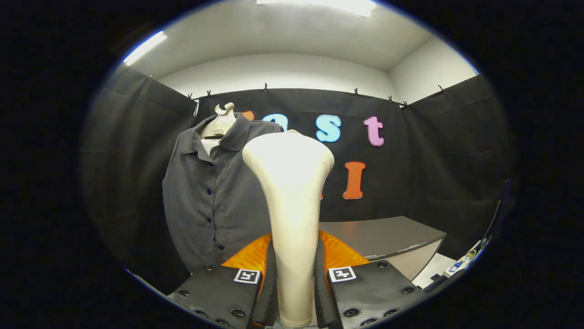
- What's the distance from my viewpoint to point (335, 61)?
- The estimated depth of point (335, 61) from the camera is 141.1 centimeters.
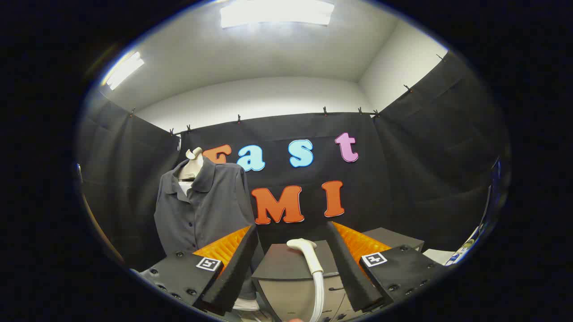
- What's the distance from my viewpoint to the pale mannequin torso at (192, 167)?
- The estimated depth of the pale mannequin torso at (192, 167) from the camera is 51.0 centimeters.
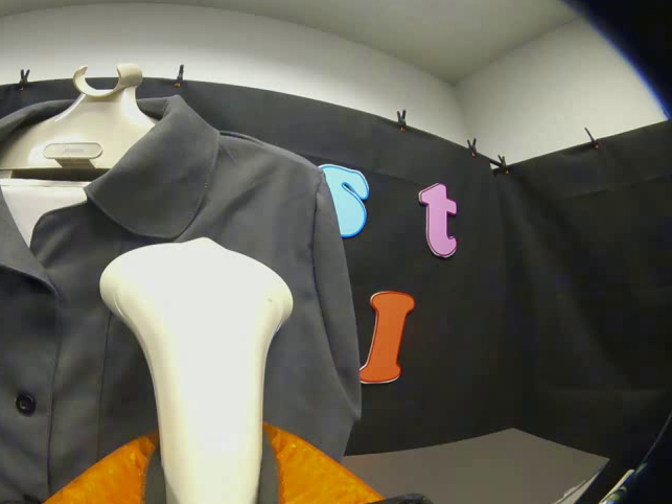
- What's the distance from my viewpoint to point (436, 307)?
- The estimated depth of point (436, 307) from the camera is 116.7 centimeters.
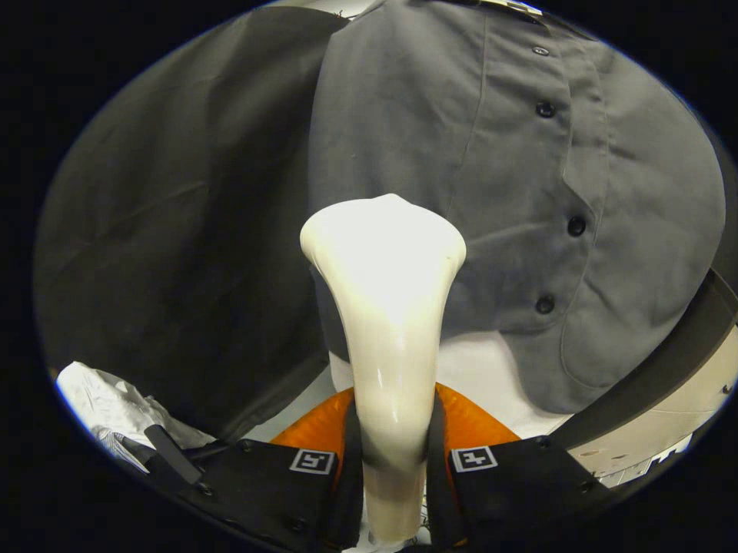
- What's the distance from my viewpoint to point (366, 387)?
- The estimated depth of point (366, 387) from the camera is 10.6 centimeters.
